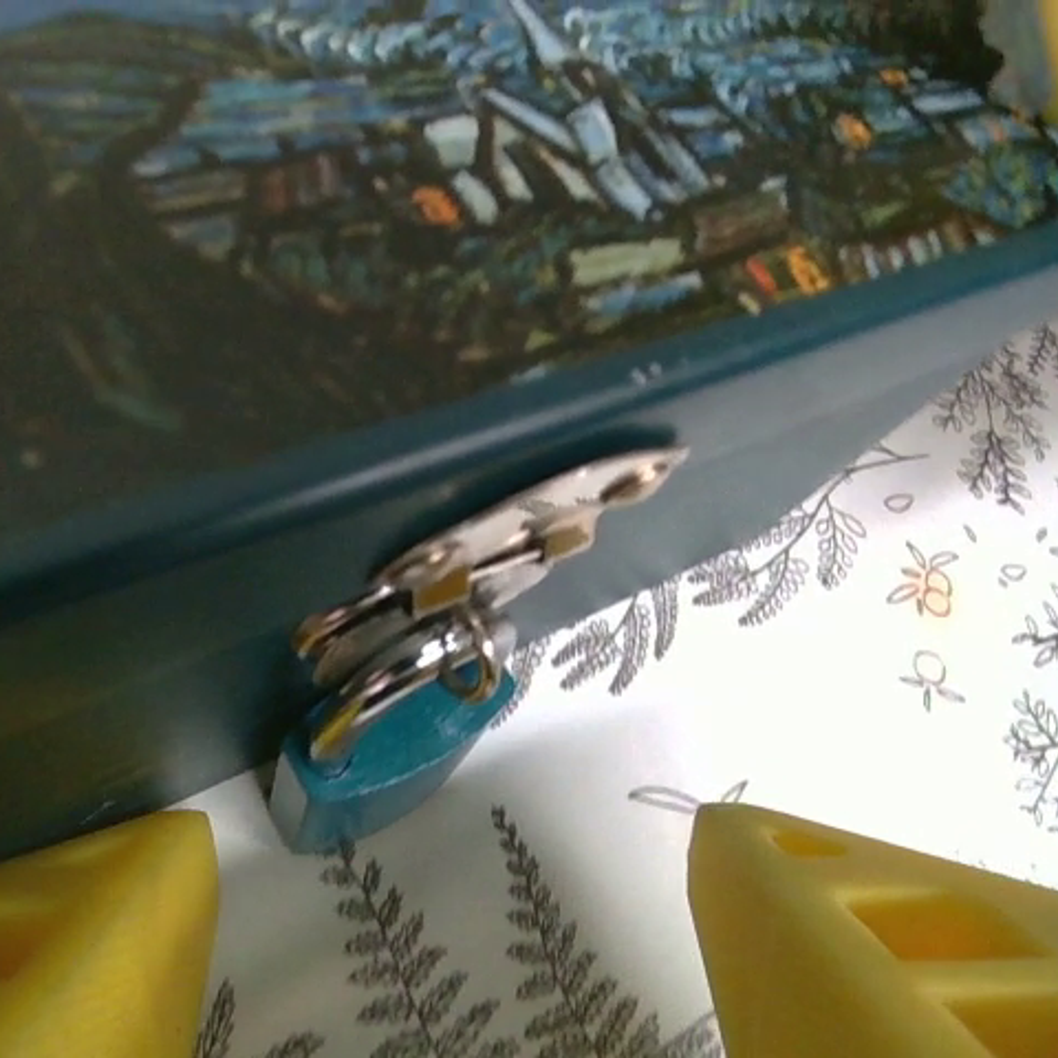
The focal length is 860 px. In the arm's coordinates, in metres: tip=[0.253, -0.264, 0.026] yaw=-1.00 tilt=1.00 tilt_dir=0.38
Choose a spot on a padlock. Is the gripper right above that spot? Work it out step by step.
Padlock: at (382, 761)
Spot straight below the gripper: (427, 861)
Offset right in the image ≈ -0.010 m
Offset up in the image ≈ 0.006 m
Image right, in the arm's axes = (cos(yaw), sin(yaw)) = (cos(-1.00), sin(-1.00)) = (0.540, -0.841)
Image up, in the arm's axes = (-sin(yaw), cos(yaw)) = (0.841, 0.540)
Move = offset right · image right + offset up · image up = -0.010 · (0.540, -0.841) + 0.006 · (0.841, 0.540) = (0.000, 0.012) m
Target = tip + move = (0.253, -0.264) + (0.000, 0.012) = (0.253, -0.252) m
Distance to move = √(0.000² + 0.012²) = 0.012 m
Lined up (within 0.02 m)? 0.012 < 0.02, so yes
